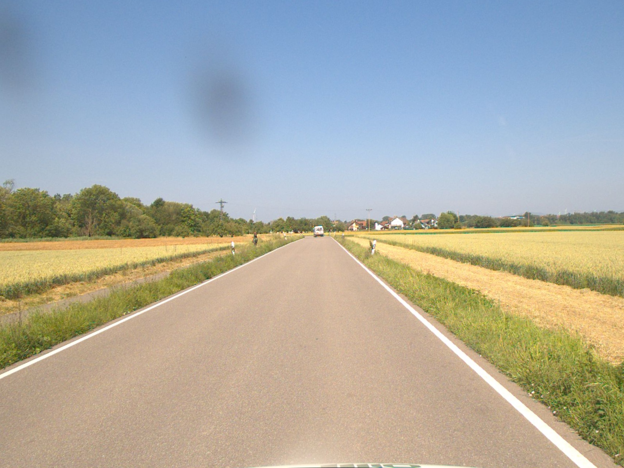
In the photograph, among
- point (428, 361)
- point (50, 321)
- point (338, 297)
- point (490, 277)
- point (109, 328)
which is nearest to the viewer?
point (428, 361)

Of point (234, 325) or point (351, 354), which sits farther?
point (234, 325)

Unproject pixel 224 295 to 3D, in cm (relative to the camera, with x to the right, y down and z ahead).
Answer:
(-219, 146, 1589)

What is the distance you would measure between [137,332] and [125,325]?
930 millimetres

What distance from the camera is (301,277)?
20.3 meters

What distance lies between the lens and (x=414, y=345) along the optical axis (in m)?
8.52

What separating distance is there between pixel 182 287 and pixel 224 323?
7789mm

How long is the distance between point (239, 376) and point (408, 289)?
9.03 m

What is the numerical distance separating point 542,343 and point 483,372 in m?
0.91

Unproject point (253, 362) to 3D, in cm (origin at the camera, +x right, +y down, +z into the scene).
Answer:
(-69, 145, 751)

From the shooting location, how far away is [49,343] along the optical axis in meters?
9.29

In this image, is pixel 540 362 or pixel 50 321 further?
pixel 50 321

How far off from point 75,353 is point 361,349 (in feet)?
12.8

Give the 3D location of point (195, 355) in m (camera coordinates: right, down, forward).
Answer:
(-1.46, 1.46, 8.02)

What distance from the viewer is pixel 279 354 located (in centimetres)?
780

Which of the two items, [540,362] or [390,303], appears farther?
[390,303]

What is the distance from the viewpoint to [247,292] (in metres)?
16.1

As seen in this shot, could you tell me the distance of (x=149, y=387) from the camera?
6506mm

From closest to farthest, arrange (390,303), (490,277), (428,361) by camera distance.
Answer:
1. (428,361)
2. (390,303)
3. (490,277)

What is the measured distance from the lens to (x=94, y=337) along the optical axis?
10.1 m

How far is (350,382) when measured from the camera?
6.44m

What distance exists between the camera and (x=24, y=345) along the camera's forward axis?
8.65 m

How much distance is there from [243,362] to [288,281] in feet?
38.0
